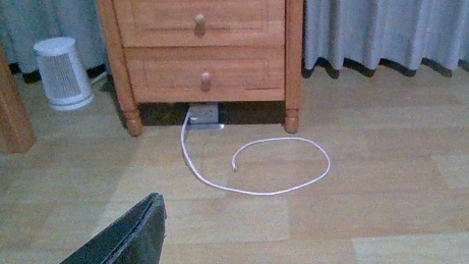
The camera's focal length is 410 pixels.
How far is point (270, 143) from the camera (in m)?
1.067
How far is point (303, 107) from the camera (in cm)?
122.3
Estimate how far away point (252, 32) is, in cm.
93.9
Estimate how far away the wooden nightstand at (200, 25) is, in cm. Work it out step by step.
Physical span ≈ 45.0 cm
Edge pixels: (103, 27), (302, 24)
Apparent span = √((302 - 103)² + (27 - 24)²) = 199 px
Depth = focal length × physical span / apparent span = 410 × 45.0 / 199 = 92.7 cm
